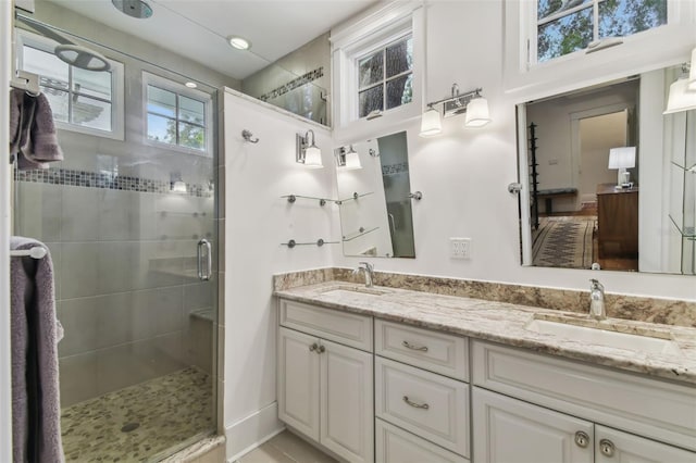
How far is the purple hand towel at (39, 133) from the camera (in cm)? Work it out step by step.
Edge pixels: (25, 90), (27, 169)
Real span: about 18.1 cm
Span in the image = sqrt((27 - 25)^2 + (169 - 90)^2) = 79 px
Focal length: about 300 px
Depth = focal length * real span / span in the image = 300 * 18.1 / 79 = 68.7 cm
